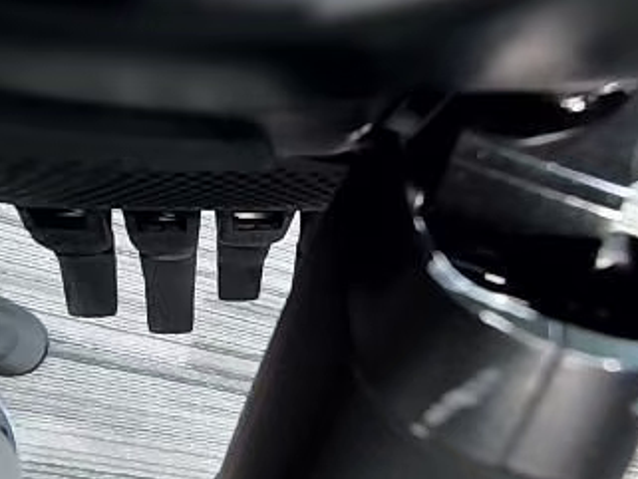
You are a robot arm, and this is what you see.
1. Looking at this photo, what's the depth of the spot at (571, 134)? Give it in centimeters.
~7.5cm
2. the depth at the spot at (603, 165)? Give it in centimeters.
~7.9cm
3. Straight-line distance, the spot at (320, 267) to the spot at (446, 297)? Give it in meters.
~0.019m
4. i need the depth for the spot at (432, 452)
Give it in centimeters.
~6.8cm
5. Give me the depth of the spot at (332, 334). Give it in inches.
~2.9in
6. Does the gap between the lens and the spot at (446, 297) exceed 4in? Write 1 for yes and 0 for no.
0
